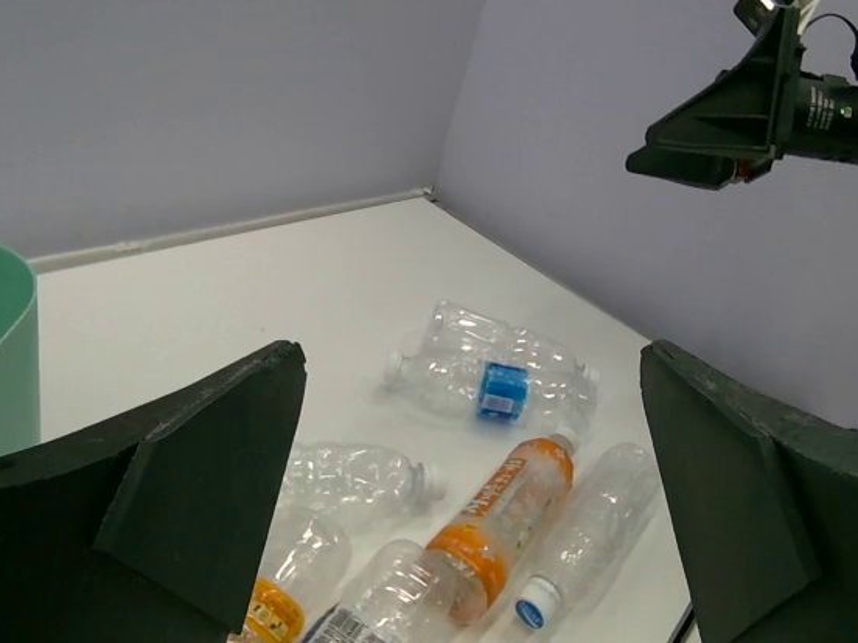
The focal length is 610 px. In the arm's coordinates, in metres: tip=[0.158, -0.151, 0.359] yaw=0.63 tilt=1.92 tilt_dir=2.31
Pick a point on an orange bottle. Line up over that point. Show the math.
Orange bottle: pixel (482, 542)
Where the gripper would land: below the image
Error right in the image ~ 0.080 m
Error up in the image ~ 0.173 m
Image right, in the arm's axes = (cos(yaw), sin(yaw)) = (cos(0.63), sin(0.63)) = (0.808, 0.589)
Image up, in the arm's axes = (-sin(yaw), cos(yaw)) = (-0.589, 0.808)
Move = error right * image right + error up * image up = 0.080 * (0.808, 0.589) + 0.173 * (-0.589, 0.808) = (-0.037, 0.187) m
Target = tip + move = (0.158, -0.151) + (-0.037, 0.187) = (0.121, 0.036) m
Distance to move = sqrt((-0.037)**2 + 0.187**2) = 0.191 m
Lined up already (within 0.02 m)? 0.191 >= 0.02, so no
